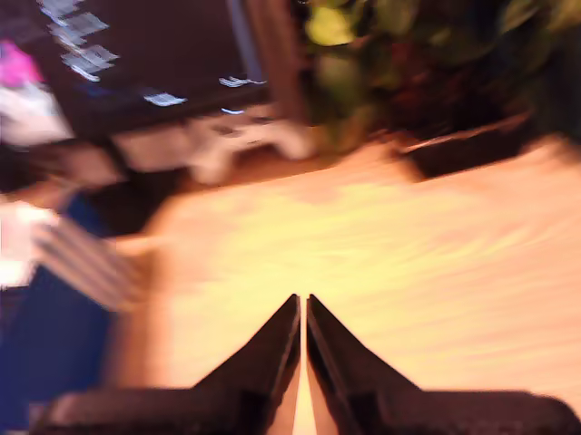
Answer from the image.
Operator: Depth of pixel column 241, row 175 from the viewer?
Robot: 571 mm
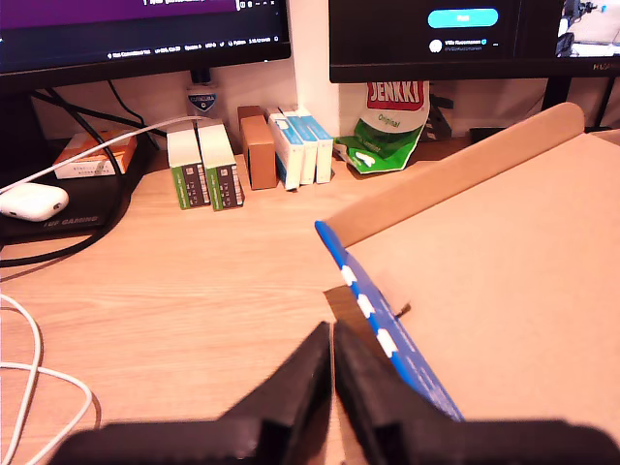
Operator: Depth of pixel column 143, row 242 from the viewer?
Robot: 416 mm
